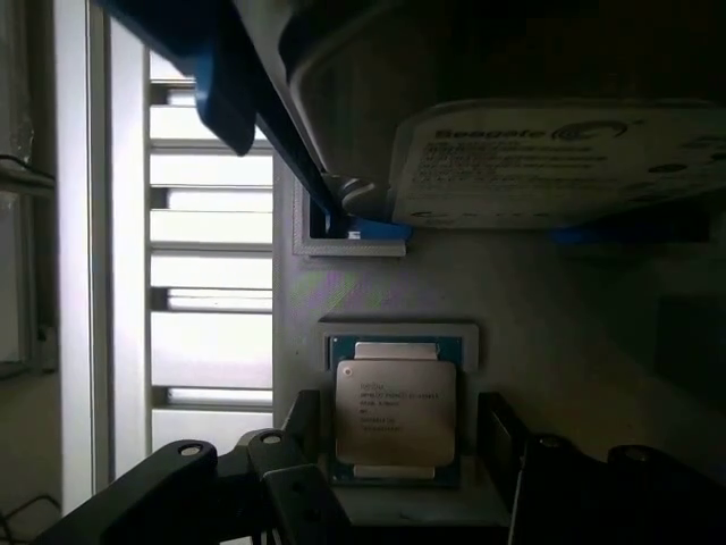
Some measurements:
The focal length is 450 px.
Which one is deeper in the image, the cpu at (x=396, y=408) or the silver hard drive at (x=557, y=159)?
the cpu
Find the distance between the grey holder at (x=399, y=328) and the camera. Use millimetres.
158 mm
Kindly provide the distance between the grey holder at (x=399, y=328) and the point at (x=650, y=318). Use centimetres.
9.3 cm
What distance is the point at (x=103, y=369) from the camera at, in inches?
7.1 in
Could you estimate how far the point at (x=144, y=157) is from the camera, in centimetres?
17.4 cm
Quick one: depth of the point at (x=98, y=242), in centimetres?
17.7 cm
